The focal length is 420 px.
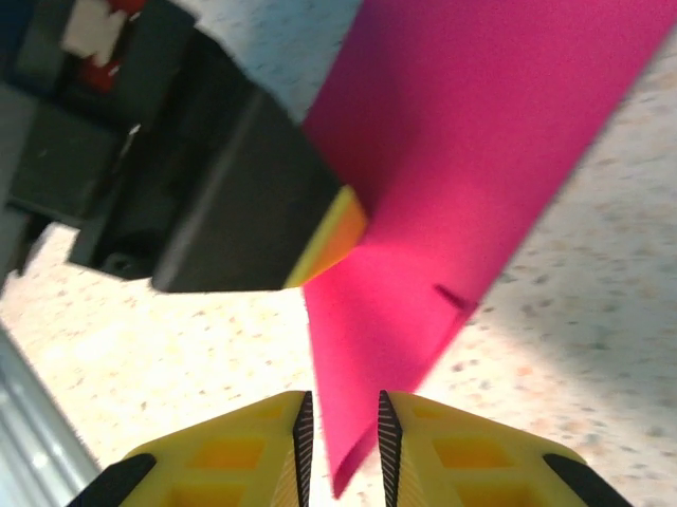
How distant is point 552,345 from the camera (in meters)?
0.125

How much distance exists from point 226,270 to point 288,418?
5.1 cm

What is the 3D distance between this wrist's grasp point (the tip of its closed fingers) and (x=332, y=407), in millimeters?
76

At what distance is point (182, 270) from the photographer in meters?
0.107

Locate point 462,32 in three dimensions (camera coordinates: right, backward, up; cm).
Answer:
(4.0, -13.4, 7.4)

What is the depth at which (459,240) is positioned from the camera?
0.136m

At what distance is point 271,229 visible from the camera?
112 mm

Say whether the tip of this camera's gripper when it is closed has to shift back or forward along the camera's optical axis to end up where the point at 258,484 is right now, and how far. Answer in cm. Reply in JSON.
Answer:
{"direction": "back", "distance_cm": 3.8}

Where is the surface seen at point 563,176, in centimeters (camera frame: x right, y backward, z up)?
(6.6, -12.2, 2.4)

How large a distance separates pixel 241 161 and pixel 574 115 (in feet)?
0.315

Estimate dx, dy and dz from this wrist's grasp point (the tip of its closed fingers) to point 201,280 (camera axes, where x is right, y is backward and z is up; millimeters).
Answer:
(-38, -18, 29)

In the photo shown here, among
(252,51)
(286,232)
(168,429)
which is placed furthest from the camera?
(168,429)

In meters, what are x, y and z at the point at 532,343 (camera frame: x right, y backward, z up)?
(0.060, -0.128, -0.027)

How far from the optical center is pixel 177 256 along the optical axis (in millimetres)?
106

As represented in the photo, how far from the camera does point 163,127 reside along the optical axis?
0.095 meters

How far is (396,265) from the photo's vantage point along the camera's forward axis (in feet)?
0.484

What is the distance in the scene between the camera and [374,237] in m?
0.151

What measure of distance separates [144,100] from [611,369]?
137 mm

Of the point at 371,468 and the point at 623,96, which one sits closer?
the point at 623,96

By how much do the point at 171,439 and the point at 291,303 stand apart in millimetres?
108

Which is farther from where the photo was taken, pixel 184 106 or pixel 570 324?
pixel 570 324

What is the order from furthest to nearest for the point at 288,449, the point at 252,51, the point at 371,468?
the point at 252,51 → the point at 371,468 → the point at 288,449

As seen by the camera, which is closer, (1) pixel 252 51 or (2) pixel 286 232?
(2) pixel 286 232

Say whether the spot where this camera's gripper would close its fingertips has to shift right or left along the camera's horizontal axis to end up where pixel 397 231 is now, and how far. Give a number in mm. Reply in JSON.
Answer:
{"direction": "right", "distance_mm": 19}

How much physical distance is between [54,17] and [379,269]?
0.113 meters

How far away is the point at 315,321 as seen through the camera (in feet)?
0.550

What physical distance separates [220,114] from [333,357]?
10.2 cm
